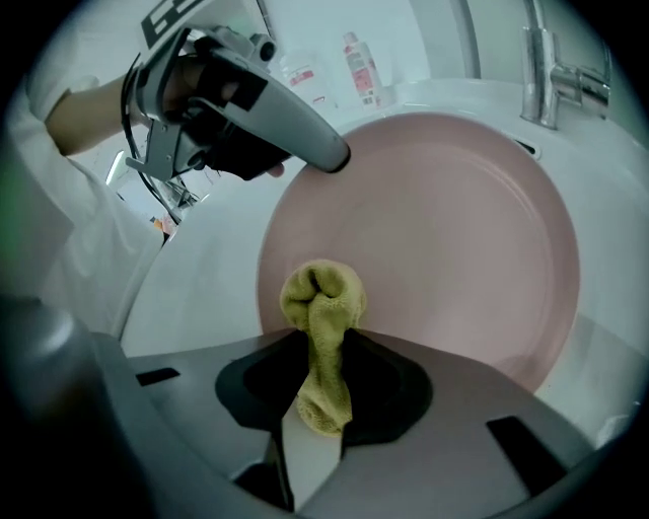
**Tell me which of the spot at (333, 179) and the spot at (288, 143) sits nearer to the lens.**
the spot at (288, 143)

**Checking: how far is the spot at (351, 162) from my camera right now?**
3.7 inches

**Depth reading at the bunched yellow-green terry cloth @ (322, 305)?**
3.5 inches

